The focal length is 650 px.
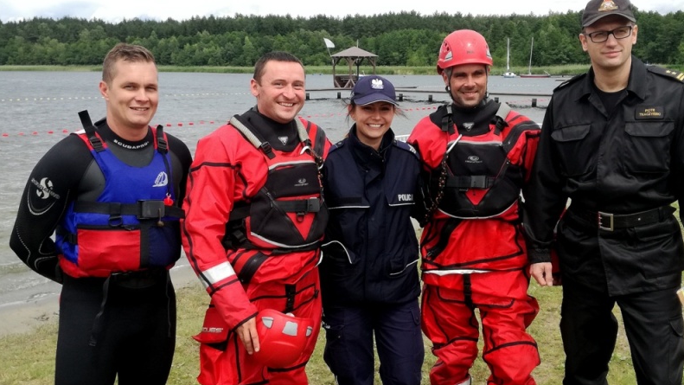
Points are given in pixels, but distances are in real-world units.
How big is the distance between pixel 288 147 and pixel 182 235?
29.1 inches

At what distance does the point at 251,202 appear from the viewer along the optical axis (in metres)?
3.50

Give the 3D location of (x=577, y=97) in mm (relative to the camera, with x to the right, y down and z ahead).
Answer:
(1320, -534, 3615)

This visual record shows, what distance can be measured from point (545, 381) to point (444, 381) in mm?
1341

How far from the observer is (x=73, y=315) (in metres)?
3.31

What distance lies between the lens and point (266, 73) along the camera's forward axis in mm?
3646

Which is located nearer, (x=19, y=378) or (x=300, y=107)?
(x=300, y=107)

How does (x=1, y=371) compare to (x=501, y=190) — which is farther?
(x=1, y=371)

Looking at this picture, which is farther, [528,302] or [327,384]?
[327,384]

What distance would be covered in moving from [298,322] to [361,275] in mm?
490

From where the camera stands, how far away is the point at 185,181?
12.1 ft

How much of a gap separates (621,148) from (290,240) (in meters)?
1.82

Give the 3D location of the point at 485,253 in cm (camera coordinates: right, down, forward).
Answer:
(85, 36, 383)

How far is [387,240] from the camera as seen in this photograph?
3716 millimetres

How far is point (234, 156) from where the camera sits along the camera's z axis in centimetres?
344

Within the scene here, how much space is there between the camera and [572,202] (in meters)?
3.66

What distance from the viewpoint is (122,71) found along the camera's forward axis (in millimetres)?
3406

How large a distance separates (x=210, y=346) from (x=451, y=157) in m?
1.74

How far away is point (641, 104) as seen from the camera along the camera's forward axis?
3398 mm

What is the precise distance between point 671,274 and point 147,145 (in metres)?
2.87

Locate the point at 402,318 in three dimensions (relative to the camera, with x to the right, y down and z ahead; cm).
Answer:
(35, 74, 378)
